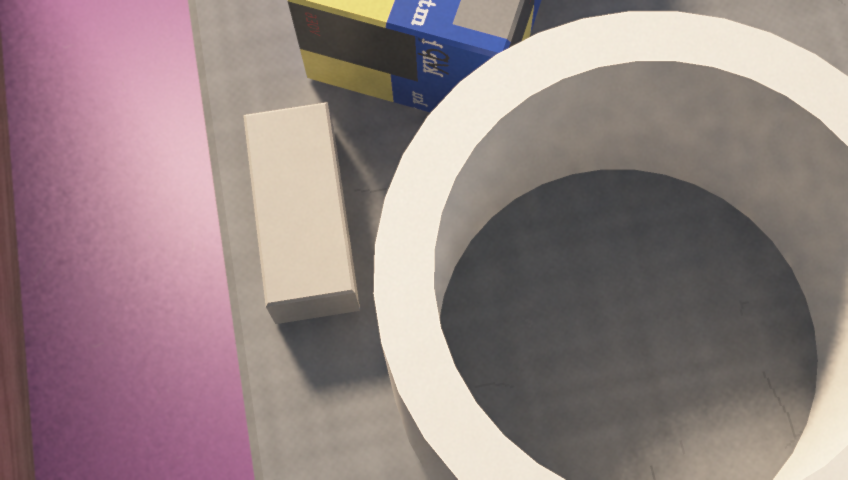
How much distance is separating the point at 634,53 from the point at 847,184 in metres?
0.043

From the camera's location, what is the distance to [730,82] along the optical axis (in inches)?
7.85

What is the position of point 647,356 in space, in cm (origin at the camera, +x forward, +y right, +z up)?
(22.9, 4.5, -2.3)

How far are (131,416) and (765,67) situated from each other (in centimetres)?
97.8

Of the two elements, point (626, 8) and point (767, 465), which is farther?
point (626, 8)

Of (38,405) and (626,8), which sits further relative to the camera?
(38,405)

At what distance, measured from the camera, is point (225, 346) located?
1.113 meters

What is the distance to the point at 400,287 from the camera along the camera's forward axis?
0.185m

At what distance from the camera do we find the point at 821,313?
0.225 meters

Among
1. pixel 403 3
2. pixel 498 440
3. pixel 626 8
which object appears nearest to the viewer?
pixel 498 440

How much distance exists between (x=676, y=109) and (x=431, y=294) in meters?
0.064

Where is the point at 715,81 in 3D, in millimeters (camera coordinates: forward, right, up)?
(201, 51, 28)

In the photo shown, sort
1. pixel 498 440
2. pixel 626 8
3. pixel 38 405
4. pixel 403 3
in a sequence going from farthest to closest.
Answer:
1. pixel 38 405
2. pixel 626 8
3. pixel 403 3
4. pixel 498 440

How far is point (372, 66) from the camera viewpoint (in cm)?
23.5

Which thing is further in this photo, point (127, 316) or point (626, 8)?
point (127, 316)

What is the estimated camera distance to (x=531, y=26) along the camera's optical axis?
0.250m

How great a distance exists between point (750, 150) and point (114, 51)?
1.096m

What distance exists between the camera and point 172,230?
1154 mm

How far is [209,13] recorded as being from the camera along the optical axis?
0.258m

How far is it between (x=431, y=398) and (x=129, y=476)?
0.957 m

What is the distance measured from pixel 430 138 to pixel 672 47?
0.045 metres

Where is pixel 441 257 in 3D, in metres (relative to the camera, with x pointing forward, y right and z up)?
(0.207, 0.003, -0.003)

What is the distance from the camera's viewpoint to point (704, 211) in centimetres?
23.9
